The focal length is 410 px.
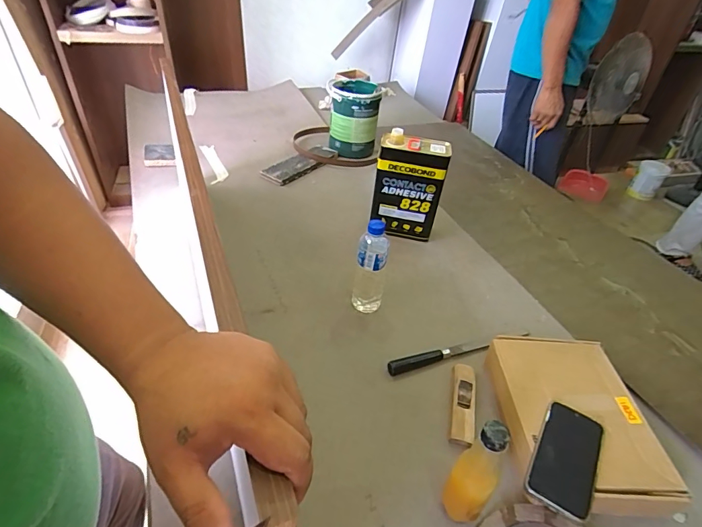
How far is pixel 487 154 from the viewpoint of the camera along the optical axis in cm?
147.3

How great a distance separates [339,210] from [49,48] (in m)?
1.38

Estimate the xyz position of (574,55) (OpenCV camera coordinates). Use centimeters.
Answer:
(77.7, -72.4, 141.6)

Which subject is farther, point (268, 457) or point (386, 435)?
point (386, 435)

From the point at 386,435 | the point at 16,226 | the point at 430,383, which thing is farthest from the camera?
the point at 430,383

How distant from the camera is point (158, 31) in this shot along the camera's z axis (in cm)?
168.8

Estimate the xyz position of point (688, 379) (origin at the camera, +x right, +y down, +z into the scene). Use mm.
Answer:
(634, 218, 766)

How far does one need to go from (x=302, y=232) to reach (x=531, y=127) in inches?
38.73

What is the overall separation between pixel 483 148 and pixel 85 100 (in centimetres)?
176.6

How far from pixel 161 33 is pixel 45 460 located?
1.91 m

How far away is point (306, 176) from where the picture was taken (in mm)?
1227

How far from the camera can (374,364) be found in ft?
2.40

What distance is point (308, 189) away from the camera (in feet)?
3.93

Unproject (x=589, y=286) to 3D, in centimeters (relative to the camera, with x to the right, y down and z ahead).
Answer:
(56.2, 5.5, 96.0)

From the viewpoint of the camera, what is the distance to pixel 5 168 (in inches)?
10.93

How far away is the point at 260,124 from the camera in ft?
4.95

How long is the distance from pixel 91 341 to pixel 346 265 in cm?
69.4

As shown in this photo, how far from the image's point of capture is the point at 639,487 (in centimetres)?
53.9

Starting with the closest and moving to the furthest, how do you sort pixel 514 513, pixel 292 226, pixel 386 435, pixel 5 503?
1. pixel 5 503
2. pixel 514 513
3. pixel 386 435
4. pixel 292 226

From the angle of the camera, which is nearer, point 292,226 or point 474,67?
point 292,226

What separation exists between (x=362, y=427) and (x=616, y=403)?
0.40 meters

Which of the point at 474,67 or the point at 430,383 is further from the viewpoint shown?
the point at 474,67

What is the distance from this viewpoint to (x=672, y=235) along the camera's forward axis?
1976mm
